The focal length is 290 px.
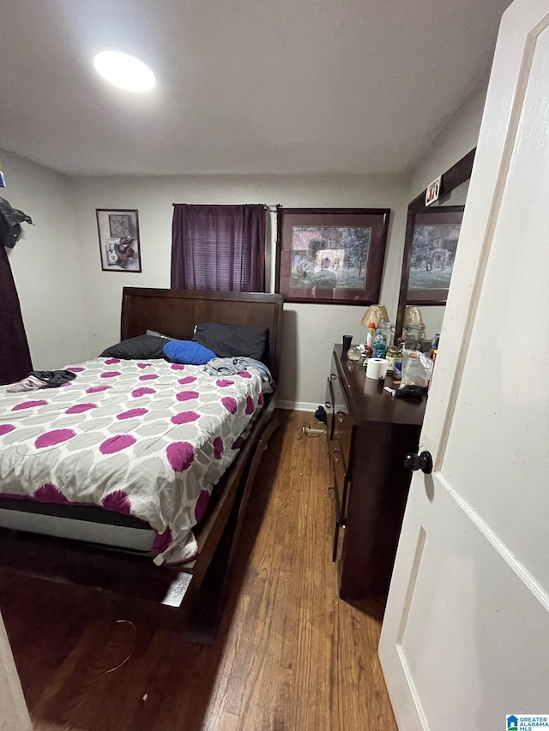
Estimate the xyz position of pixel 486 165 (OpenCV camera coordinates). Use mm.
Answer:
(476, -448, 658)

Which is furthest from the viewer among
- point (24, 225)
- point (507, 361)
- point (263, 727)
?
point (24, 225)

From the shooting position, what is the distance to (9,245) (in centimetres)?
256

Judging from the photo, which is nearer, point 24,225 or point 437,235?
point 437,235

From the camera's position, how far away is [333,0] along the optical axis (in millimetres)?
1049

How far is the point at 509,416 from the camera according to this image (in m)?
0.56

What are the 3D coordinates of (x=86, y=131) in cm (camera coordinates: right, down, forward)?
(-134, -167, 209)

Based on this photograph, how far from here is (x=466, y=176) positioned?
1.47 metres

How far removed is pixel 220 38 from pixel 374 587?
2488mm

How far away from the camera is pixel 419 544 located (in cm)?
88

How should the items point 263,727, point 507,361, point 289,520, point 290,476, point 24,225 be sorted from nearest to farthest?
1. point 507,361
2. point 263,727
3. point 289,520
4. point 290,476
5. point 24,225

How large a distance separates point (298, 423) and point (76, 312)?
284 centimetres

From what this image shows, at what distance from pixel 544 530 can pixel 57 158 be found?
383cm

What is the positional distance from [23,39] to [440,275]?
2.34 meters

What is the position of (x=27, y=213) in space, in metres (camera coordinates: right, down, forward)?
(-2.32, -1.42, 2.75)

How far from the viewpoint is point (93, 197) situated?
314cm

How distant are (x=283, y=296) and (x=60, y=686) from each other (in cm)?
274

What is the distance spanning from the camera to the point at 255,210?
2.81 m

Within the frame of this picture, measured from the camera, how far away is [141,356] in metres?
2.72

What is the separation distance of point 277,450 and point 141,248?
2573 millimetres

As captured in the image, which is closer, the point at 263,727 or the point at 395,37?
the point at 263,727

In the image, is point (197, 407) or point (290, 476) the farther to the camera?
point (290, 476)

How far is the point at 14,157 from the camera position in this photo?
2.56m
